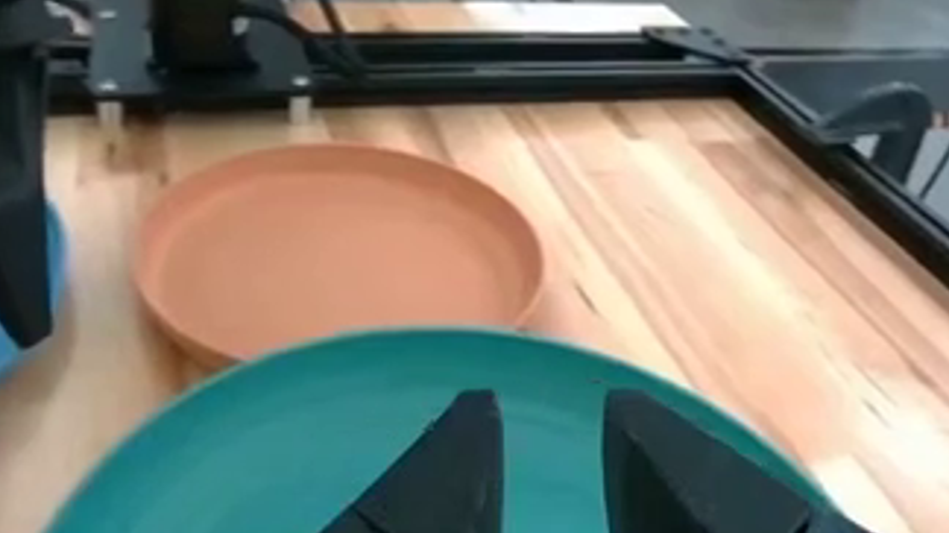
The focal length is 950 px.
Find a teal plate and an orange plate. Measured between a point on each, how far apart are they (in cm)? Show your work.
Teal plate: at (229, 478), depth: about 31.7 cm
Orange plate: at (314, 241), depth: about 46.5 cm
Offset across the image: about 8.2 cm
Depth offset = 46.5 - 31.7 = 14.8 cm
Total distance = sqrt(offset across the image^2 + depth offset^2) = sqrt(8.2^2 + 14.8^2) = 16.9 cm
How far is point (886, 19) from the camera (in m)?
3.463
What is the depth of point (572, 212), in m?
0.519
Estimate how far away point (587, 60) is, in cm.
68.3
